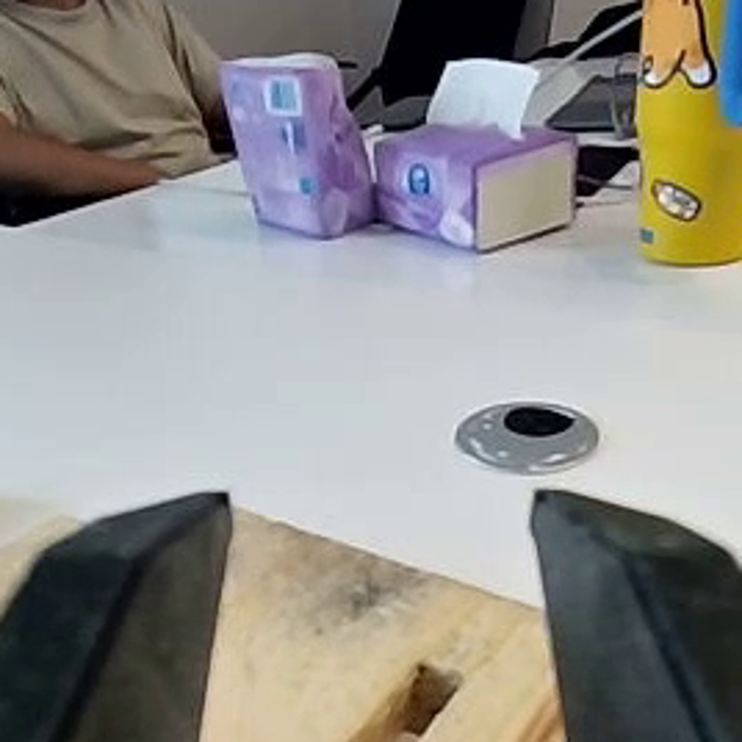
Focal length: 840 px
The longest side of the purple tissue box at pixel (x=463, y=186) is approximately 6 inches.
